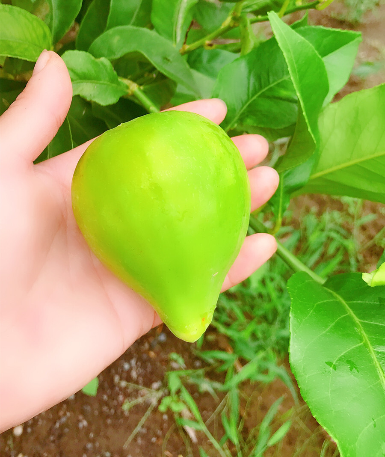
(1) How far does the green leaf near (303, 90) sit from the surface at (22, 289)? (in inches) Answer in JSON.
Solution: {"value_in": 7.2}
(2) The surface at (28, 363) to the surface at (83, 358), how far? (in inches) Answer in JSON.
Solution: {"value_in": 1.3}
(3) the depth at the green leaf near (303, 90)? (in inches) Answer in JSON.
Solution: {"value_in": 13.2}
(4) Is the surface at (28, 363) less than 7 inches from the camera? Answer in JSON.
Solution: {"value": false}
